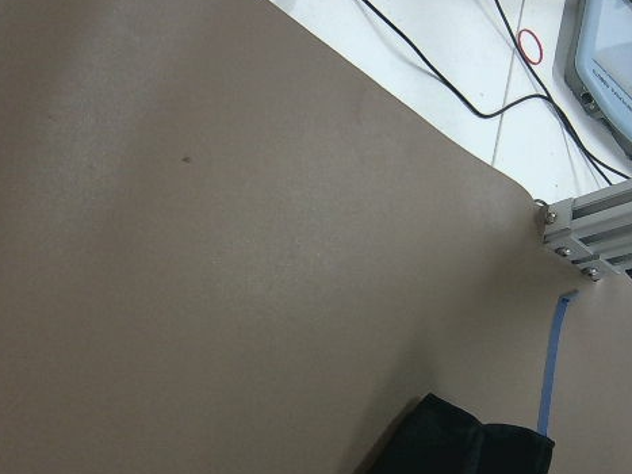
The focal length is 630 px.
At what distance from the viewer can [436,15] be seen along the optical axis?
2.021 feet

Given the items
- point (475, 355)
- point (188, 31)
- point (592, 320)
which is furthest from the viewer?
point (592, 320)

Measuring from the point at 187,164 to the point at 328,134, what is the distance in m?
0.09

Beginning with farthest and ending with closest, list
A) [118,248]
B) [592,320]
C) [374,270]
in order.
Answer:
[592,320], [374,270], [118,248]

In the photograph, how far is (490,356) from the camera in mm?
386

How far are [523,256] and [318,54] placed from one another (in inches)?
7.57

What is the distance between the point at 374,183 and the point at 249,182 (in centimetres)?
8.2

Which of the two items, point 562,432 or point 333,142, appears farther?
point 562,432

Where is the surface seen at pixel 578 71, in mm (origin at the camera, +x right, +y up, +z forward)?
(293, 185, 696)

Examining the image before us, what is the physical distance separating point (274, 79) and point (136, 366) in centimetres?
17.1

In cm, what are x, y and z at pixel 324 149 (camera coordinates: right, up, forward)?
(0.5, 4.9, 35.6)

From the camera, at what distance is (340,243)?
13.60 inches

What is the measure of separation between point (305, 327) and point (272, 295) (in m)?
0.02

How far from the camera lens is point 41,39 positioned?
286 millimetres

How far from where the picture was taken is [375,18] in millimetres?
566

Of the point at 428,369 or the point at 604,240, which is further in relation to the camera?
the point at 604,240

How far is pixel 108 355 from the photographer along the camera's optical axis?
265 millimetres

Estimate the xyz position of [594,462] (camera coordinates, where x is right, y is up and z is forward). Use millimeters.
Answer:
(191, -154, 414)

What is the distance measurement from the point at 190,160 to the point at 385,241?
12.0cm

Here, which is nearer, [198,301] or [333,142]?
[198,301]

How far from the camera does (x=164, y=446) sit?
0.27 metres

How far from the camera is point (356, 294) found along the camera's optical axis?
342mm

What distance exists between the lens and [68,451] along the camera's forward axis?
24.7 centimetres
